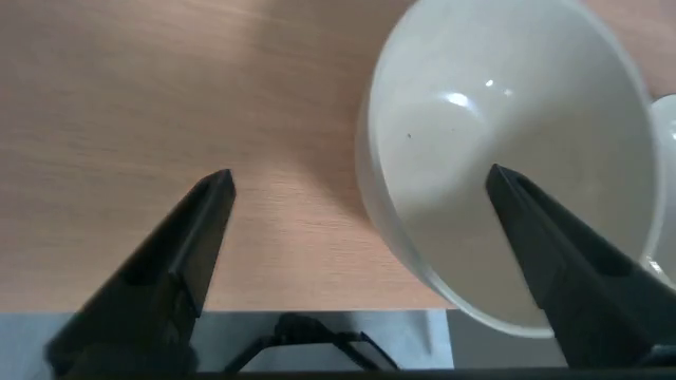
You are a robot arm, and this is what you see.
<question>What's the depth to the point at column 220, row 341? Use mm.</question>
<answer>837mm</answer>
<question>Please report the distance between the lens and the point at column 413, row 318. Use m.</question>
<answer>1.025m</answer>
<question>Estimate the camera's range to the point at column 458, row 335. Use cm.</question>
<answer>87.8cm</answer>
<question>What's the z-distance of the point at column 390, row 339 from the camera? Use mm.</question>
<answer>996mm</answer>
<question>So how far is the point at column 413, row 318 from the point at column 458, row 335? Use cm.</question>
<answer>17.0cm</answer>
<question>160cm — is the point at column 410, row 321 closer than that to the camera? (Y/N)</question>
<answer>Y</answer>
